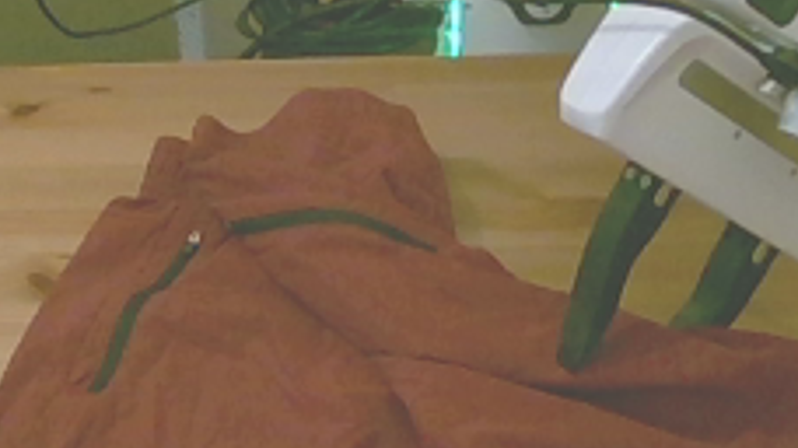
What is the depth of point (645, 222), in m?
0.64
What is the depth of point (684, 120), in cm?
62.1
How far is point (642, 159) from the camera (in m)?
0.62
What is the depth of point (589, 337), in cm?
64.5
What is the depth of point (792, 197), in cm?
66.3
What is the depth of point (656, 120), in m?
0.61
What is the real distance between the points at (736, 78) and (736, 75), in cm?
0.4
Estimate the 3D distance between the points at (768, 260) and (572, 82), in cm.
14.7
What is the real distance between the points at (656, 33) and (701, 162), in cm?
7.2
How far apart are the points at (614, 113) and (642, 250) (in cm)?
7.8
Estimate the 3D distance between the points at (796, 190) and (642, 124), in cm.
10.6
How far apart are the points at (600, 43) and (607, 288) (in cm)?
11.5
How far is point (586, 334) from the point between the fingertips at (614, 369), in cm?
4.0
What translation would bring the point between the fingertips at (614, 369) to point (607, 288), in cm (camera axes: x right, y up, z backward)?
-1.0, 4.3, 3.2
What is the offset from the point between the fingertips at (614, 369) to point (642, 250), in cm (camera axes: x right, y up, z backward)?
0.7, 6.1, 3.0
